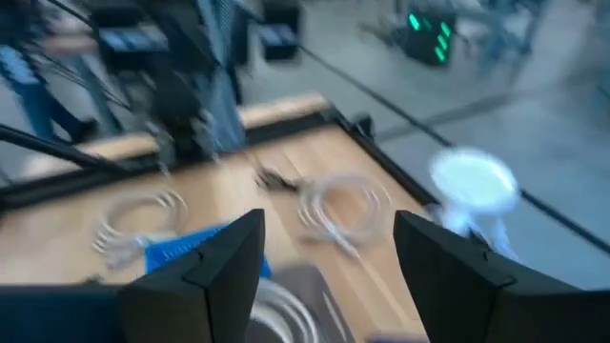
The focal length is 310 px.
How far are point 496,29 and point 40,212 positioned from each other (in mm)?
3559

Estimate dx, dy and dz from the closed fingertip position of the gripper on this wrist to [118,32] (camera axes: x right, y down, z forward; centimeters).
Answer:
(-16.9, -13.6, 15.5)

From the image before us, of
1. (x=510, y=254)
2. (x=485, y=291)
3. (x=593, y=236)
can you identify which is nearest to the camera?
(x=485, y=291)

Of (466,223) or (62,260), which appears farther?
(62,260)

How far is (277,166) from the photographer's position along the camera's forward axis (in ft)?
2.19

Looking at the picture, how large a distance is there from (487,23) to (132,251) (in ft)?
11.51

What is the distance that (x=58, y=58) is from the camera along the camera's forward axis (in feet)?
4.94

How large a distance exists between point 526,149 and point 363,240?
2152 mm

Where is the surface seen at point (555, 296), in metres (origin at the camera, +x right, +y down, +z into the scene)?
(0.039, 0.020, 0.048)

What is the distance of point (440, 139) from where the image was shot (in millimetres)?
2241

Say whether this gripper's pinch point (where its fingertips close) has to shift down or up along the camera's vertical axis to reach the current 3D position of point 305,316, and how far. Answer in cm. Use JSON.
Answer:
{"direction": "down", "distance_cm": 14.4}

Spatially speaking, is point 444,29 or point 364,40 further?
point 364,40

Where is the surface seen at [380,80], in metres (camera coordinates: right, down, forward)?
(0.765, -0.888, 3.084)

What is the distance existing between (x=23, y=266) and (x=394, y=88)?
2.94 m

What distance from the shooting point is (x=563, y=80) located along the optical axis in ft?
9.44

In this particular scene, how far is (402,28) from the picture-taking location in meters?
3.82

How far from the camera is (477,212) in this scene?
1.167 feet

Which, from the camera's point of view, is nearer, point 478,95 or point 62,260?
point 62,260

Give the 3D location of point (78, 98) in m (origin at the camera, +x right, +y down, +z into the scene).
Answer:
(-1.794, -0.567, 2.452)

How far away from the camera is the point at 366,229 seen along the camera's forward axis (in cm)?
52.1

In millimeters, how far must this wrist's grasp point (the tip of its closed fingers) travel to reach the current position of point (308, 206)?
463

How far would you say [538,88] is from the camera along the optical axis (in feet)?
9.17

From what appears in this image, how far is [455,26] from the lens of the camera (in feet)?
9.95

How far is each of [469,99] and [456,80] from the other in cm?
42.1

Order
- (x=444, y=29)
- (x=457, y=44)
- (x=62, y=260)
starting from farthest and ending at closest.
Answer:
1. (x=457, y=44)
2. (x=444, y=29)
3. (x=62, y=260)

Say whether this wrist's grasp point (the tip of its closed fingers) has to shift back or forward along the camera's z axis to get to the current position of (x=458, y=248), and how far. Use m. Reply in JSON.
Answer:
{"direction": "back", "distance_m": 0.033}

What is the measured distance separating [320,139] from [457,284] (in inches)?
26.69
